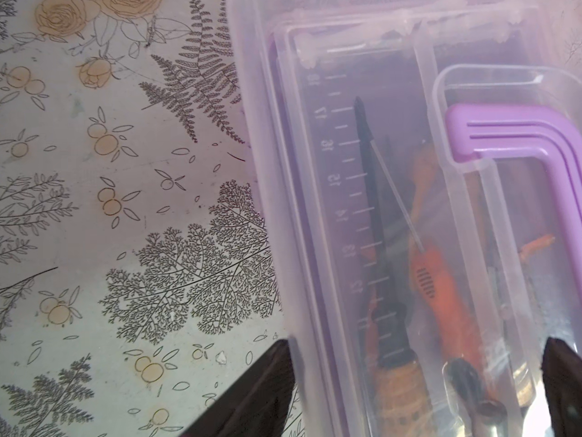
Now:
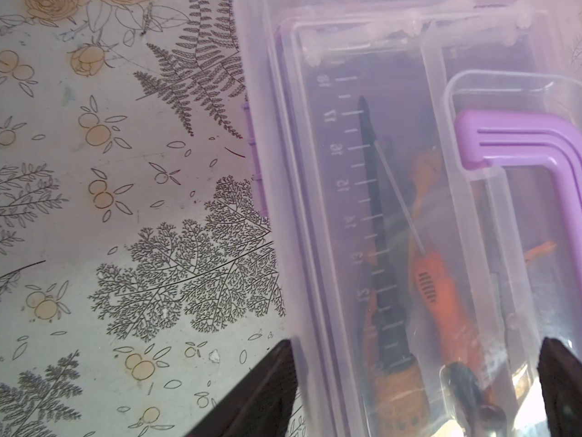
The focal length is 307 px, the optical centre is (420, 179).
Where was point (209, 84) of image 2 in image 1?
[211, 92]
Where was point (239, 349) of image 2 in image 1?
[245, 350]
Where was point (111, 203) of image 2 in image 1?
[119, 209]
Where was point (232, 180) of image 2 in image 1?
[235, 184]
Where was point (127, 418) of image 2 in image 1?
[137, 419]
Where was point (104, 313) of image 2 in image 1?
[114, 317]
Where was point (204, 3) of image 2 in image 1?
[205, 14]
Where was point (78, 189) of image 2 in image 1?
[88, 197]
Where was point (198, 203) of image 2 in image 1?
[202, 207]
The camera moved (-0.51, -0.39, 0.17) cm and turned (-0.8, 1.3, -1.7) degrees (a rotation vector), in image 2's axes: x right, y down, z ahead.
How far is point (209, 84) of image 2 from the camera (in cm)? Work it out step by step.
Match in image 1: (211, 92)
Lens distortion: small, but non-square pixels can throw off triangulation
Depth by eye ≈ 20.3 cm
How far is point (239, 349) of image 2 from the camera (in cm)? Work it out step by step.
Match in image 1: (245, 350)
Lens distortion: small, but non-square pixels can throw off triangulation
Depth by eye ≈ 19.1 cm
